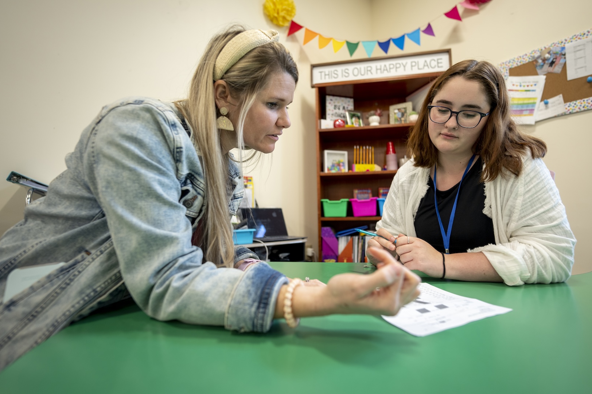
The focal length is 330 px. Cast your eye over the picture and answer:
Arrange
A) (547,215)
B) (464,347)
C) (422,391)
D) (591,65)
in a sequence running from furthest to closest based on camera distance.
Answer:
(591,65), (547,215), (464,347), (422,391)

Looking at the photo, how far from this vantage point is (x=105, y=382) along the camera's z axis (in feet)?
1.30

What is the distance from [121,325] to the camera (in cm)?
58

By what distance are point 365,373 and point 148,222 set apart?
403 millimetres

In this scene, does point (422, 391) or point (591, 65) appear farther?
point (591, 65)

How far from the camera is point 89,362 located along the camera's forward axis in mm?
448

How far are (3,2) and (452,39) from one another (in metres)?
2.88

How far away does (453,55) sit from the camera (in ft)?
8.59

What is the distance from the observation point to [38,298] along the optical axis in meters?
0.55

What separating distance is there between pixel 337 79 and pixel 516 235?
2.01 metres

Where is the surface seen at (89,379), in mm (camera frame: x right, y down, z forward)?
(-241, 214, 408)

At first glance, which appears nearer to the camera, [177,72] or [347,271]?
[347,271]

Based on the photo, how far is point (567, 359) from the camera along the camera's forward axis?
1.35ft

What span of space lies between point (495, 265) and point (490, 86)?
60 centimetres

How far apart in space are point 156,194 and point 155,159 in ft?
0.25

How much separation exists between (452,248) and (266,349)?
2.85ft

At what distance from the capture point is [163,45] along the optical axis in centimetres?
221

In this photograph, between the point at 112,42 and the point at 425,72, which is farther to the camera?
the point at 425,72

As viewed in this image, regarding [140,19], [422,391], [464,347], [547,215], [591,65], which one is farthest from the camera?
[140,19]

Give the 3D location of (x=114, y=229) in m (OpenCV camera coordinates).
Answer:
(-0.30, 0.05, 0.57)

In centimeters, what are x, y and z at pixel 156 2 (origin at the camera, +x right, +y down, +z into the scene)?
(-90, -127, 219)

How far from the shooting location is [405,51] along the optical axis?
2.90 m

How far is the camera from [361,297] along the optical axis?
46 centimetres
